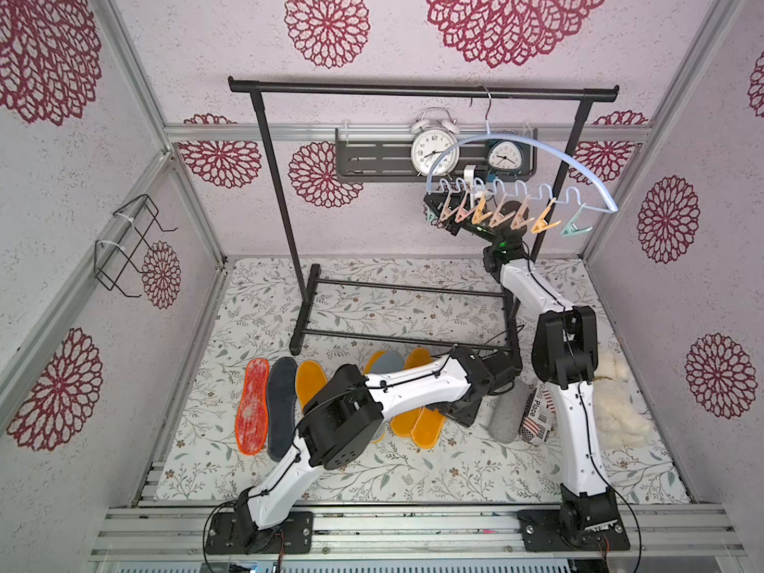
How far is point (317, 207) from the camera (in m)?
1.137
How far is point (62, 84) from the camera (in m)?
0.668
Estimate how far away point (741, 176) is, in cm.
73.7
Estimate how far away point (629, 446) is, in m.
0.844
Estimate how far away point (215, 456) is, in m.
0.858
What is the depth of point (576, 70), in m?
0.858
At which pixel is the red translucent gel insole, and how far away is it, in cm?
(252, 414), 90.2 cm
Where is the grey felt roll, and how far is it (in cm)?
(506, 410), 88.3 cm
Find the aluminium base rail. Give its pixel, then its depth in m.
(167, 524), 0.771 m
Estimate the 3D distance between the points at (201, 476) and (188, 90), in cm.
85.8
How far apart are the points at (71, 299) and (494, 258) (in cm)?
78.7
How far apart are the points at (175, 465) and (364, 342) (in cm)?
50.6
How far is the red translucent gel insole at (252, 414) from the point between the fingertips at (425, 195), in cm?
64.1
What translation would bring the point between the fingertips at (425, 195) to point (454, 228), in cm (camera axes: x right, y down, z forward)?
6.2, 8.0, -2.6
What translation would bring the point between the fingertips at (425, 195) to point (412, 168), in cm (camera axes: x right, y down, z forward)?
-2.5, -8.3, 6.8
